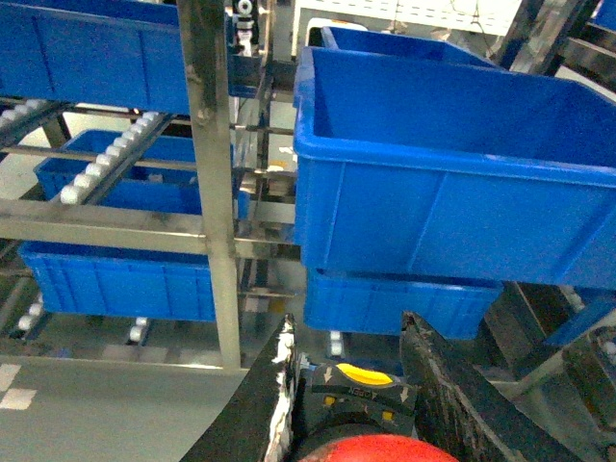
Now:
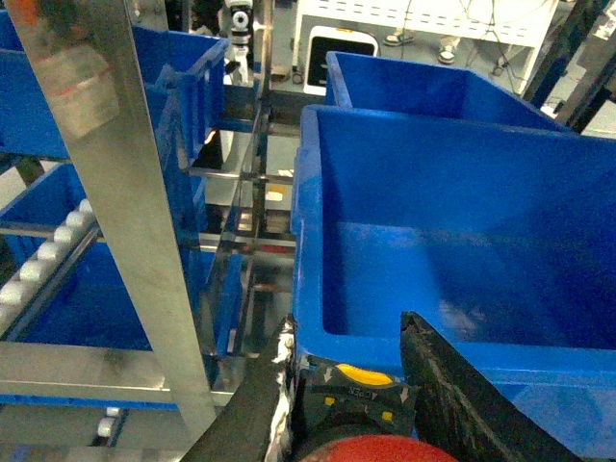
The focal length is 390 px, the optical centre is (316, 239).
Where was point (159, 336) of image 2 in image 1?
[206, 168]
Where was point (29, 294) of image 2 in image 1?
[93, 184]
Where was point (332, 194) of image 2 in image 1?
[325, 123]
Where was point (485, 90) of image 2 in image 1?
[458, 56]
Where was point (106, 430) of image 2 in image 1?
[136, 335]
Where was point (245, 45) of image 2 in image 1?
[249, 30]
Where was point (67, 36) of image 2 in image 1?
out of view
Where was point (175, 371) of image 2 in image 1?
[213, 208]
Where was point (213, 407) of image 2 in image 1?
[236, 256]
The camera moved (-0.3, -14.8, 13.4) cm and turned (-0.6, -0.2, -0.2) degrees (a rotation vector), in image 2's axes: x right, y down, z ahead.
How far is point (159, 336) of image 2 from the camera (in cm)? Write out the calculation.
Match in image 1: (206, 168)
Lens distortion: small
With the camera's turn undone = (206, 168) rotated by (0.6, 0.2, 0.2) degrees = (208, 163)
Shift in y = 163 − 336 = -173 px
Pixels from centre = 163 − 239 = -76 px
Depth = (focal length × move down − pixels from centre × move ahead) ÷ shift = (390 × (-14.8) − (-76) × 13.4) ÷ (-173) = (-5772 − (-1018.4)) ÷ (-173) = -4753.6 ÷ (-173) = 27.5 cm
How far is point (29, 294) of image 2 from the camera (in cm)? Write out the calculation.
Match in image 1: (93, 184)
Lens distortion: small
With the camera's turn undone = (93, 184) rotated by (0.6, 0.2, 0.2) degrees = (95, 179)
Shift in y = 179 − 294 = -115 px
Pixels from centre = 179 − 239 = -60 px
Depth = (focal length × move down − pixels from centre × move ahead) ÷ shift = (390 × (-14.8) − (-60) × 13.4) ÷ (-115) = (-5772 − (-804)) ÷ (-115) = -4968 ÷ (-115) = 43.2 cm
